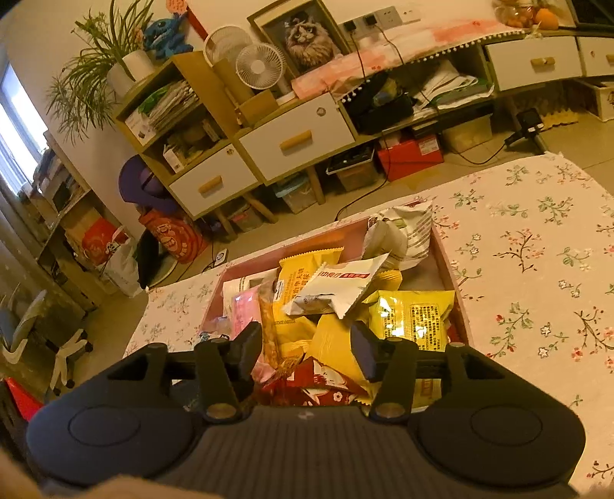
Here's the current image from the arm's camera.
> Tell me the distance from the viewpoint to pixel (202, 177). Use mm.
1044
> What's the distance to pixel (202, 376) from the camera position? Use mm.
70
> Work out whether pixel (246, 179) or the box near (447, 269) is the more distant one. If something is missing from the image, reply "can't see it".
pixel (246, 179)
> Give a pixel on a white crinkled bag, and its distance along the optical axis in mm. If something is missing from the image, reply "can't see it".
(399, 230), 208 millimeters
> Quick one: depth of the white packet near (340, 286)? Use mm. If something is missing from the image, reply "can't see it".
197
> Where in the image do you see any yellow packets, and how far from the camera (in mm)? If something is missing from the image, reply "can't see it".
(411, 319), 158 millimeters
